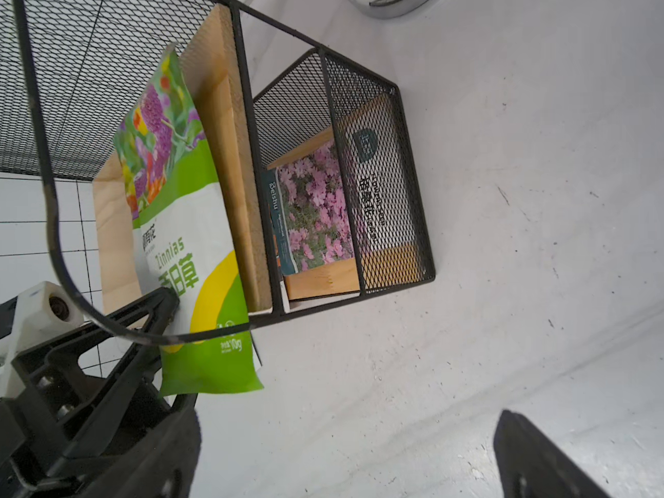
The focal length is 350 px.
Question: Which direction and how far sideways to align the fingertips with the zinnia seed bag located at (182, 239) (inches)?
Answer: 3.6 inches left to line up with the zinnia seed bag located at (182, 239).

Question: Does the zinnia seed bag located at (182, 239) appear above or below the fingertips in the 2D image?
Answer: In the 2D image, the zinnia seed bag located at (182, 239) is above the fingertips.

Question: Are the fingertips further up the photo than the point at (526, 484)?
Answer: Yes.

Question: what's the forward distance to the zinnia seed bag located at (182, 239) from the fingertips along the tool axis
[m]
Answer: Close to 0.104 metres.

